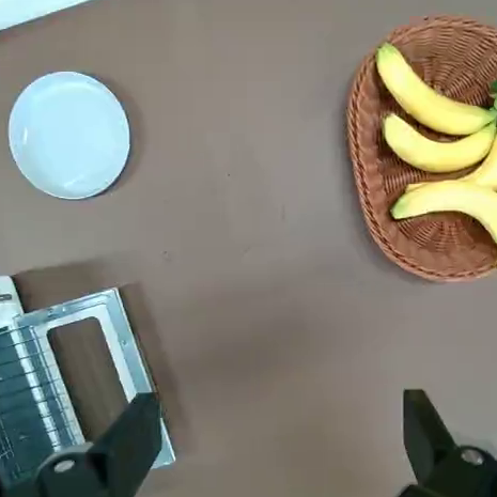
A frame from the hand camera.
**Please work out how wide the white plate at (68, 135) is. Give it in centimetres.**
The white plate at (68, 135): about 18.3 centimetres.

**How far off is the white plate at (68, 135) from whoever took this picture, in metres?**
Estimated at 0.622 metres.

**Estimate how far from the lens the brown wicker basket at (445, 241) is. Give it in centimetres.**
59.7 centimetres, roughly.

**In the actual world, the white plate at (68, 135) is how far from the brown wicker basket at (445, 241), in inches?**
I'd say 23.0 inches.

